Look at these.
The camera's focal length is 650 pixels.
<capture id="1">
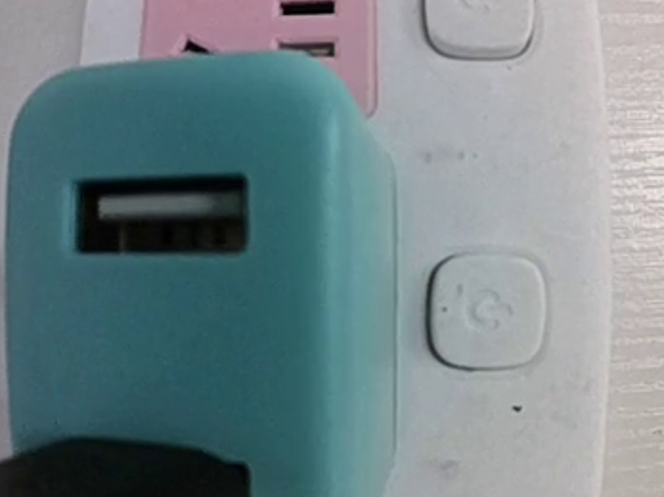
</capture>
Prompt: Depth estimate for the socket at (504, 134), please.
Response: 8.1 centimeters

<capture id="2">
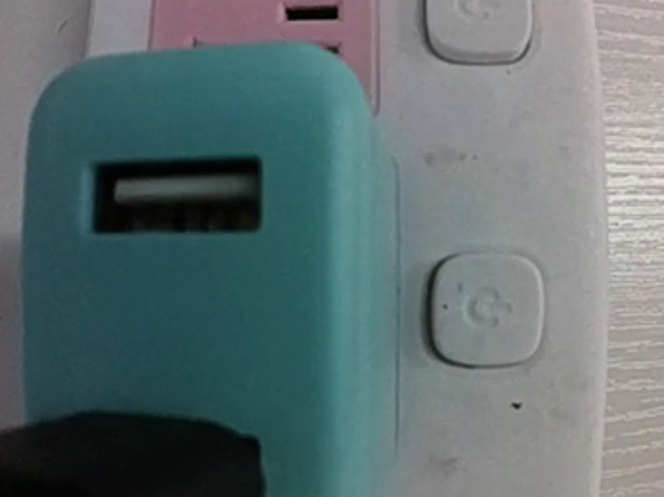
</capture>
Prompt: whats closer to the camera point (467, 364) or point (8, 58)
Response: point (467, 364)

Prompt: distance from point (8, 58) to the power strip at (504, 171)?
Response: 10.3 centimeters

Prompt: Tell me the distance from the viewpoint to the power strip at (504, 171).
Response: 8.8 centimeters

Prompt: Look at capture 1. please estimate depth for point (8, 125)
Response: 12.5 centimeters

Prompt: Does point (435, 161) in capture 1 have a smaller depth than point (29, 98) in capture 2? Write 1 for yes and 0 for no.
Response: 1

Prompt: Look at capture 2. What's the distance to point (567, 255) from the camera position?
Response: 8.6 centimeters

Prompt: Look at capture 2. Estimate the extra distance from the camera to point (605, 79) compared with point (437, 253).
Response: 3.5 centimeters

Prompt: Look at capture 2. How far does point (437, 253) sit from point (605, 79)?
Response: 6.5 centimeters

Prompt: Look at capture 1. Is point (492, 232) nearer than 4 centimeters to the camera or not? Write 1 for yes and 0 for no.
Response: 0

